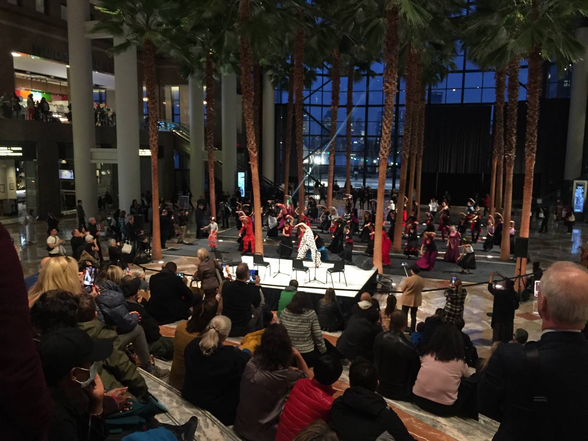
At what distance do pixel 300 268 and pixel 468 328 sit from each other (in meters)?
4.15

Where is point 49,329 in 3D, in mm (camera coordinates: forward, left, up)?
(3332, 1680, -749)

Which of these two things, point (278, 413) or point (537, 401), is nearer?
point (537, 401)

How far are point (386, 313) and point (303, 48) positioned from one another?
15.3 meters

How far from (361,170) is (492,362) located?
39223 mm

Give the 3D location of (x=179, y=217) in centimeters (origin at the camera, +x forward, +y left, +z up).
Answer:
(1972, 466, 12)

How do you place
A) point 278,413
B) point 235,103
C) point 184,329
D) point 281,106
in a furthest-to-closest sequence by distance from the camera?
point 281,106, point 235,103, point 184,329, point 278,413

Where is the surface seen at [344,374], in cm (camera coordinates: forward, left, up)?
(682, -71, -216)

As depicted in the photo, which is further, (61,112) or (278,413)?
(61,112)

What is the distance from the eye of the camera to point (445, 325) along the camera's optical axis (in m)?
5.40

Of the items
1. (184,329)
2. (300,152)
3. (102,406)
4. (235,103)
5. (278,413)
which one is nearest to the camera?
(102,406)

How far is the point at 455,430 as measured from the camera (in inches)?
203

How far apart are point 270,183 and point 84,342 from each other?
3423 centimetres

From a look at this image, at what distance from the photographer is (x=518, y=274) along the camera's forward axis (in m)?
13.0

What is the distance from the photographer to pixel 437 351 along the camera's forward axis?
5355mm

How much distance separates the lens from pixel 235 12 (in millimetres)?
16609

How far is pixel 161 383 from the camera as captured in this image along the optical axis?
5156mm

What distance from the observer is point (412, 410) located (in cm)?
554

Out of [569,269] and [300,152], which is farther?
[300,152]

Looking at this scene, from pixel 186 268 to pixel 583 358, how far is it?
13820 millimetres

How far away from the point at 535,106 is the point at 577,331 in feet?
43.5

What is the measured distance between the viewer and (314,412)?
12.4 feet

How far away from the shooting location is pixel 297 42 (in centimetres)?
1923
